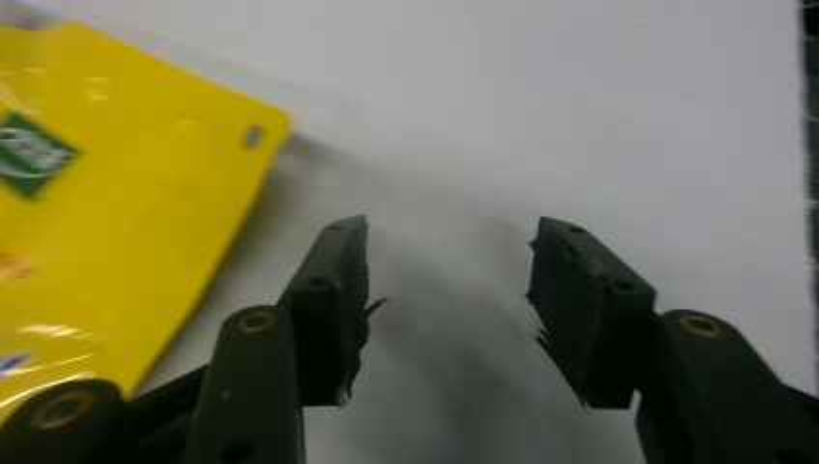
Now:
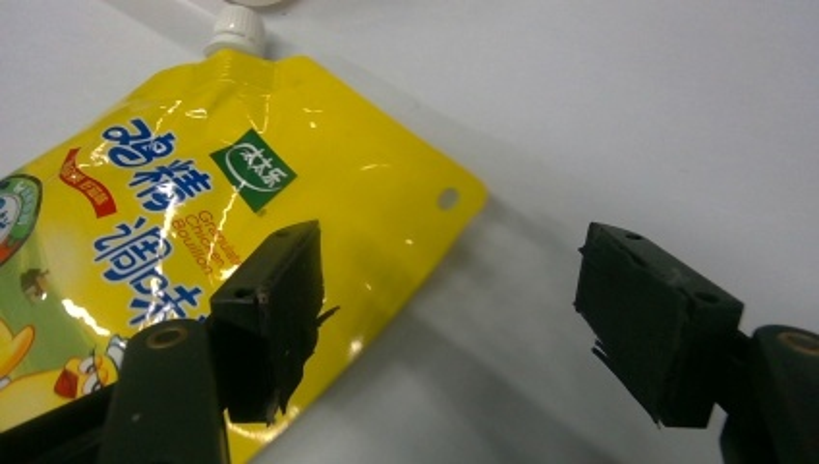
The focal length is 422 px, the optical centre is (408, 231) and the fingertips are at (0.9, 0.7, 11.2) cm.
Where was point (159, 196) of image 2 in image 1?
out of view
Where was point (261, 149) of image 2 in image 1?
[37, 132]
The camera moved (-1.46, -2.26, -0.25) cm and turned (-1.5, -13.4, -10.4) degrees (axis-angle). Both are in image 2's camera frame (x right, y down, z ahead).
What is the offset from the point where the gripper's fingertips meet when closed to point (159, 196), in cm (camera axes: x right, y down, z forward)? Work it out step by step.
Same point in image 1: out of view, so can't triangulate
Depth ≈ 14.2 cm
Right of the camera = (x - centre x) × depth / focal length = (159 - 408) × 14.2 / 422 = -8.4 cm
Down from the camera = (y - centre y) × depth / focal length = (196 - 231) × 14.2 / 422 = -1.2 cm
From the fingertips = (right, down, depth) - fingertips = (-8.4, -1.2, 14.2) - (0.9, 0.7, 11.2) = (-9.3, -1.9, 3.0) cm
Would the fingertips close on that exact spot? no
